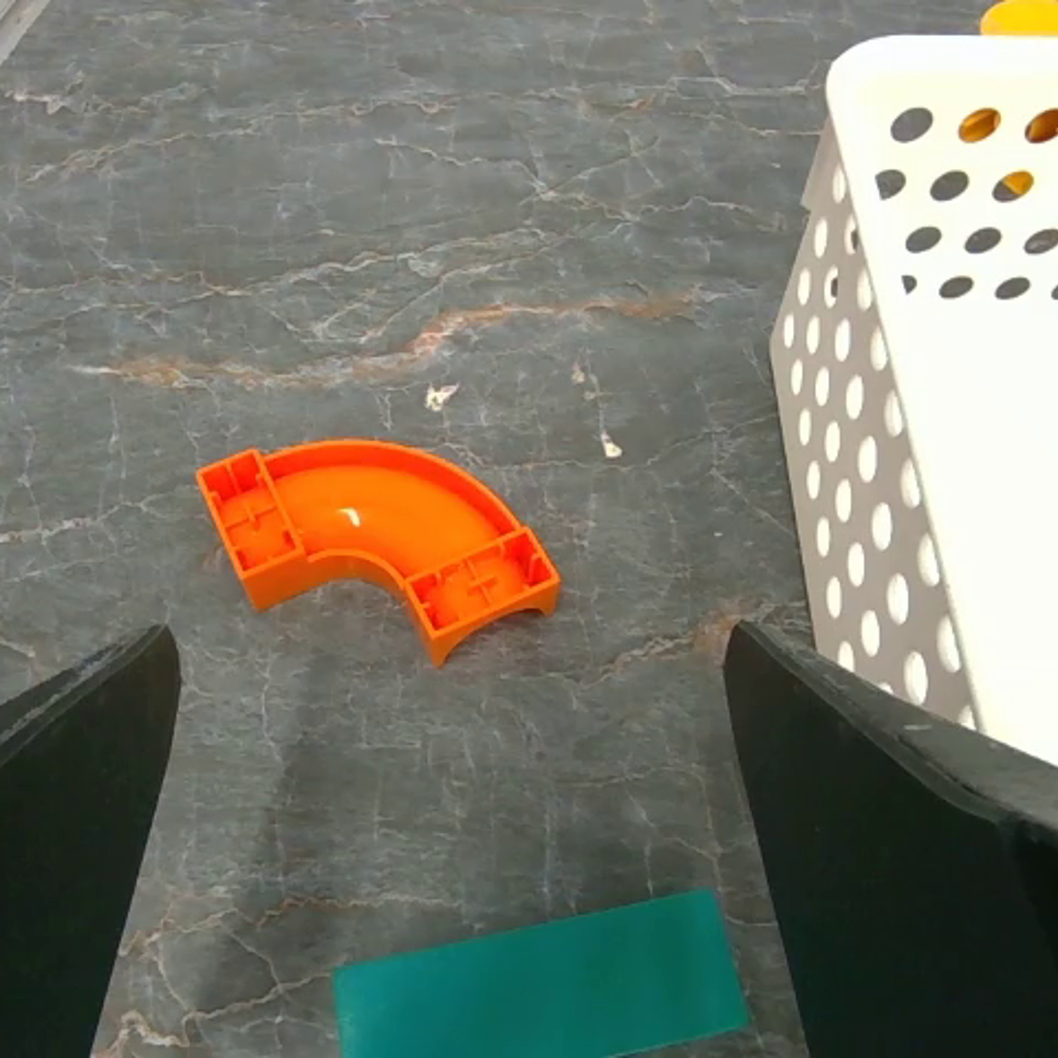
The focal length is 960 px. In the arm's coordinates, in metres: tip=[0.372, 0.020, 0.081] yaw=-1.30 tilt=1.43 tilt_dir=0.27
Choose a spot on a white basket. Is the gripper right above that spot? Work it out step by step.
White basket: at (882, 554)
Going straight down, the gripper lands at: (458, 780)
Gap right in the image ≈ 0.079 m
Gap up in the image ≈ 0.025 m
Image right, in the arm's axes = (cos(yaw), sin(yaw)) = (cos(-1.30), sin(-1.30)) = (0.267, -0.964)
Image up, in the arm's axes = (-sin(yaw), cos(yaw)) = (0.964, 0.267)
Move = gap right * image right + gap up * image up = 0.079 * (0.267, -0.964) + 0.025 * (0.964, 0.267) = (0.045, -0.069) m
New position = tip + move = (0.372, 0.020) + (0.045, -0.069) = (0.417, -0.049) m
Distance to move = sqrt(0.045^2 + (-0.069)^2) = 0.082 m
Lined up (within 0.02 m)? 0.082 >= 0.02, so no
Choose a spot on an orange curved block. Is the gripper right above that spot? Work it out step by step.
Orange curved block: at (373, 538)
Going straight down, the gripper lands at: (458, 780)
Gap right in the image ≈ -0.019 m
Gap up in the image ≈ 0.053 m
Image right, in the arm's axes = (cos(yaw), sin(yaw)) = (cos(-1.30), sin(-1.30)) = (0.267, -0.964)
Image up, in the arm's axes = (-sin(yaw), cos(yaw)) = (0.964, 0.267)
Move = gap right * image right + gap up * image up = -0.019 * (0.267, -0.964) + 0.053 * (0.964, 0.267) = (0.046, 0.032) m
New position = tip + move = (0.372, 0.020) + (0.046, 0.032) = (0.418, 0.052) m
Distance to move = sqrt(0.046^2 + 0.032^2) = 0.056 m
Lined up (within 0.02 m)? 0.056 >= 0.02, so no
